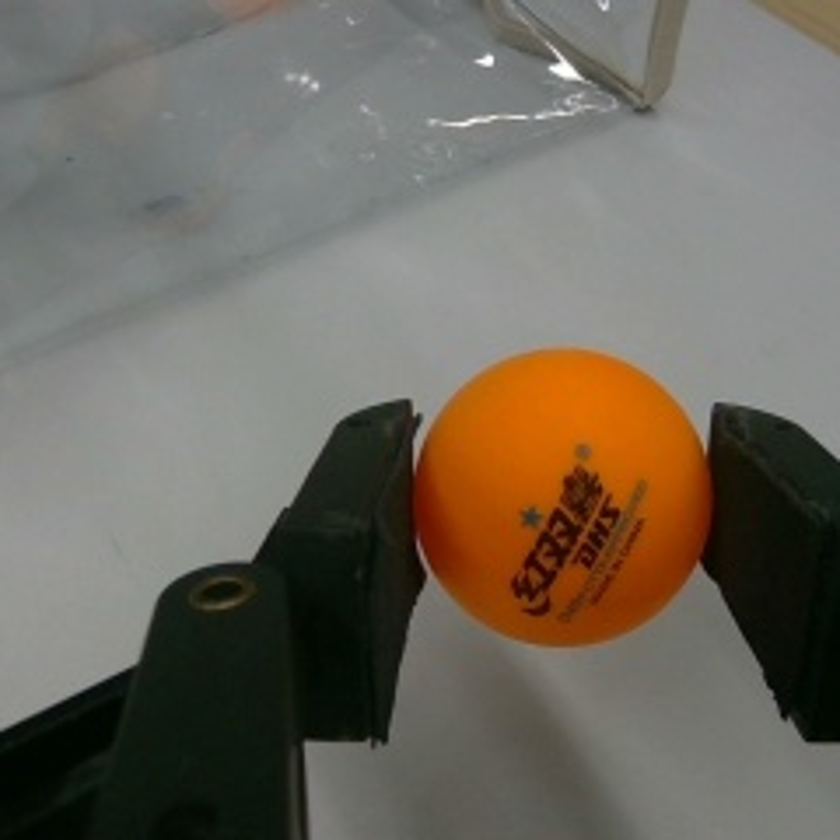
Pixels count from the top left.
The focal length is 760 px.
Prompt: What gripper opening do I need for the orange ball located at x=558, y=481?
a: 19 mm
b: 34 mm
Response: b

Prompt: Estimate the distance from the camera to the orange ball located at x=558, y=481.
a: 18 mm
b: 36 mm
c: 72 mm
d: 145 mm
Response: c

